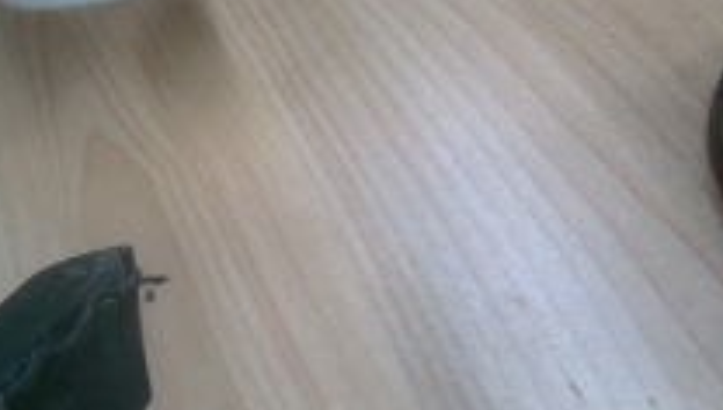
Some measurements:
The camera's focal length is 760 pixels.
I want to know how far point x=335, y=26 is from the camera. (in centimetres) No need to be exact. -> 24 cm.
What is the distance between the camera and point x=227, y=199 in centimetres? No need to be exact. -> 21 cm.
How far does point x=335, y=26 sit from point x=571, y=57 in centimetres? No need to be exact. -> 7 cm.
hey which is further back, point x=474, y=119 or point x=213, y=370 -> Point x=474, y=119.
Checking: how far is point x=575, y=251 from my camera right now in centimetres? No need to be exact. -> 19 cm.
Report the depth value at point x=571, y=57. (in centimetres) No need to be exact. -> 22 cm.
How far from the camera would you say point x=210, y=140 is in centimetres? No need to be exact. -> 22 cm.
Checking: how far is point x=474, y=119 from point x=213, y=370 in centimetres? No need to be exact. -> 10 cm.
